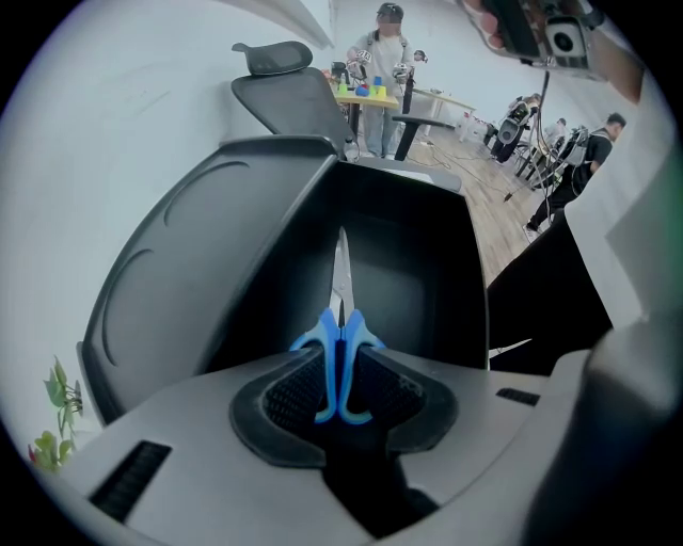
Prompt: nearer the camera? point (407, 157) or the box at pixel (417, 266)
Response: the box at pixel (417, 266)

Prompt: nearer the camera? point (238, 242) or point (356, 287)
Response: point (238, 242)

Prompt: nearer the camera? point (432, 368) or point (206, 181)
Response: point (432, 368)

